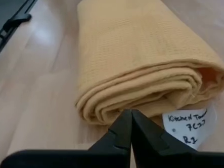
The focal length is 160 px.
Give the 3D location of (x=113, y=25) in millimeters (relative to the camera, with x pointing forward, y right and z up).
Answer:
(179, 2, 64)

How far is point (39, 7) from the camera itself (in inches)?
15.45

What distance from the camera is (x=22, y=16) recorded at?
0.354 metres

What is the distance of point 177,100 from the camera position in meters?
0.126

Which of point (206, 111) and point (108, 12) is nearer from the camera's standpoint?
point (206, 111)

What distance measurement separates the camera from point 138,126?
0.081m

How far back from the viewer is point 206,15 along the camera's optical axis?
0.233 metres

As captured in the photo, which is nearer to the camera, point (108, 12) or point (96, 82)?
point (96, 82)

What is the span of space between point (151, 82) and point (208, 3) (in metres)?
0.225

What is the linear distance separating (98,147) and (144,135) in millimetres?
24

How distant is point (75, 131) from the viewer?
0.149m

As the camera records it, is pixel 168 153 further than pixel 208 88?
No

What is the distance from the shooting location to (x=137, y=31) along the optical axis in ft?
0.511

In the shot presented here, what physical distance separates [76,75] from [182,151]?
0.164 metres

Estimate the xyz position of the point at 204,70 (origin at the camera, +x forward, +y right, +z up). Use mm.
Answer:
(124, 71, 10)

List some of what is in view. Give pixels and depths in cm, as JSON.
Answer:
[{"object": "white tag", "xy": [191, 123], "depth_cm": 12.7}]

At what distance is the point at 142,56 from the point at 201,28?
0.142 metres

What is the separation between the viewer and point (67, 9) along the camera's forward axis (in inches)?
13.68
